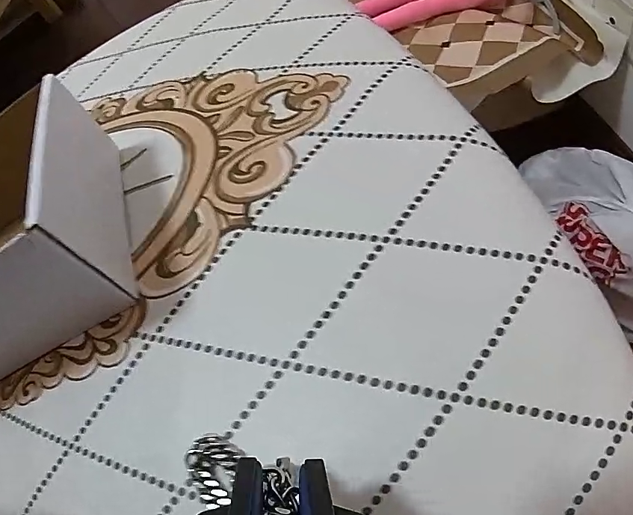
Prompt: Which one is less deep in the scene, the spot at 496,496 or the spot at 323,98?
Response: The spot at 496,496, it seems.

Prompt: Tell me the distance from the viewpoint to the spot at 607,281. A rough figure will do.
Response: Roughly 44 cm from the viewpoint.

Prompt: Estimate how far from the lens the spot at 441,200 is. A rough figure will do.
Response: Around 19 cm.

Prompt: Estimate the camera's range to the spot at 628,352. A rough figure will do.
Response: 14 cm.

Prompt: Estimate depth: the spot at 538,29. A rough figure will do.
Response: It's about 56 cm away.

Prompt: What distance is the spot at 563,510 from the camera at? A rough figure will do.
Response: Maybe 12 cm.

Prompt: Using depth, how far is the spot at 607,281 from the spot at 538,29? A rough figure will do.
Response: It's about 37 cm.

